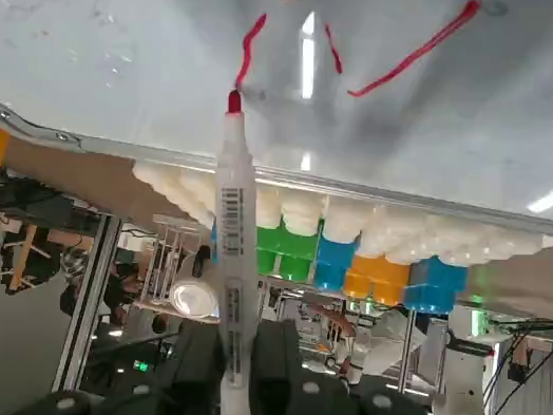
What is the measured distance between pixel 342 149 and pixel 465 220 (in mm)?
94

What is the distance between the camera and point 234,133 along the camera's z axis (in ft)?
0.40

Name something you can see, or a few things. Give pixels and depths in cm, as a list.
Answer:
- pen (233, 271): 12.4 cm

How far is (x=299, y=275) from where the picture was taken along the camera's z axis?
359 mm

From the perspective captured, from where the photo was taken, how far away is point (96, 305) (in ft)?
2.85

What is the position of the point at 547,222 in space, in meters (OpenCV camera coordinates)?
(0.137, 0.008, 0.209)

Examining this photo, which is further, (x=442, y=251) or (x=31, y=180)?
(x=31, y=180)

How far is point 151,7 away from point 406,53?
0.230 feet

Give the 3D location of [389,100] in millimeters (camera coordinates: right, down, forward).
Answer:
(36, -34, 132)

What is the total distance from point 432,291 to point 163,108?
27.6cm

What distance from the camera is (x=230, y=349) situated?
13.0cm

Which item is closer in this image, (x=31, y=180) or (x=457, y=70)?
(x=457, y=70)

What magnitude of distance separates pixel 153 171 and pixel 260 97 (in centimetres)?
12.4

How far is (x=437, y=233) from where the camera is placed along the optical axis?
249 mm

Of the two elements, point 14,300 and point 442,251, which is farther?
point 14,300

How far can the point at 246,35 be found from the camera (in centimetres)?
11.5

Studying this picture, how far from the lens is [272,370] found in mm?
111

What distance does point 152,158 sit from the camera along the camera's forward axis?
23.6 cm
